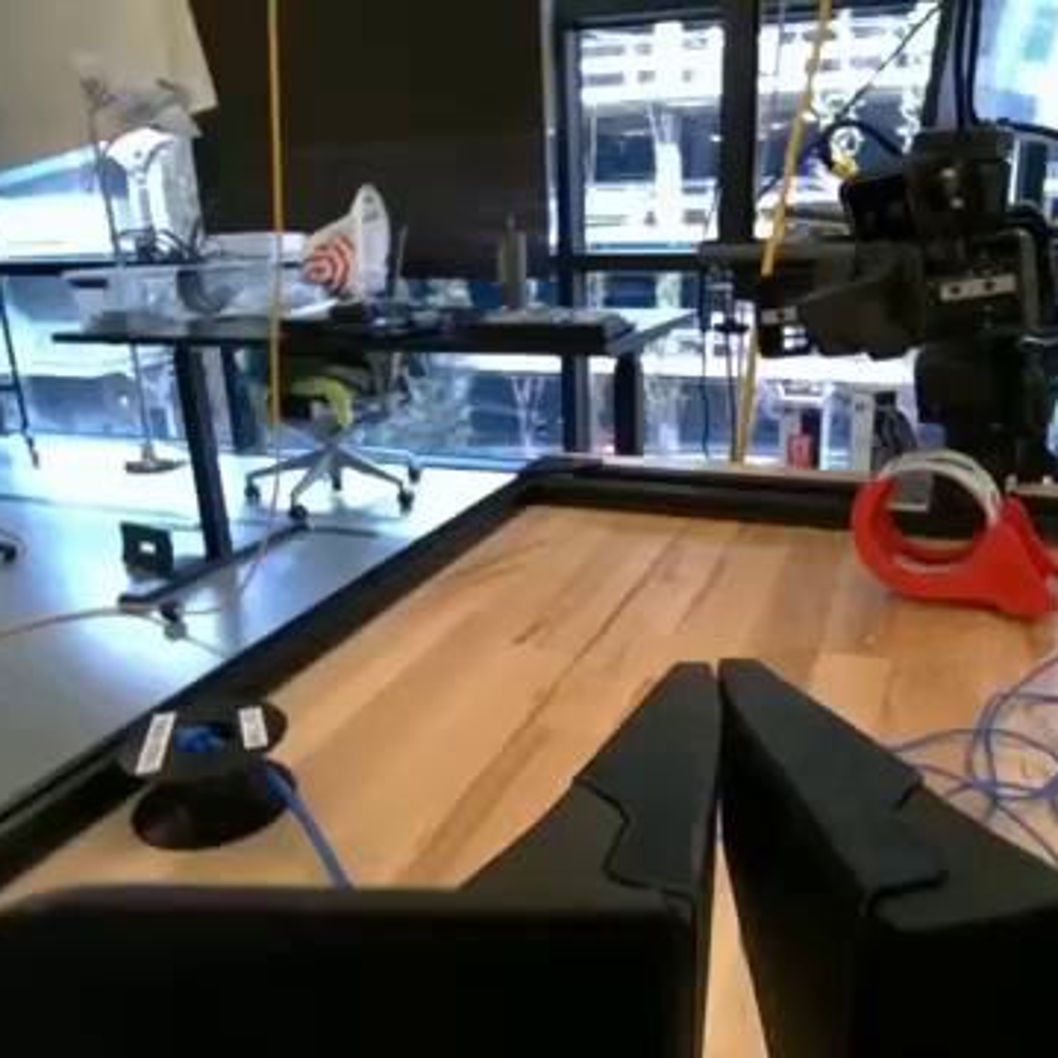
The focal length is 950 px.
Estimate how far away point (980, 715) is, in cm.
42.3
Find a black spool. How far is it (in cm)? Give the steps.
Pixel: (207, 806)
Endpoints: (194, 707), (223, 842)
Size in the image = √((223 - 194)² + (842 - 707)²) = 138 px
Physical size ≈ 5.8 cm
Depth = focal length · physical size / size in the image = 950 · 5.8 / 138 = 39.9 cm
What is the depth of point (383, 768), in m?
0.40
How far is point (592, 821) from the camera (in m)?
0.07
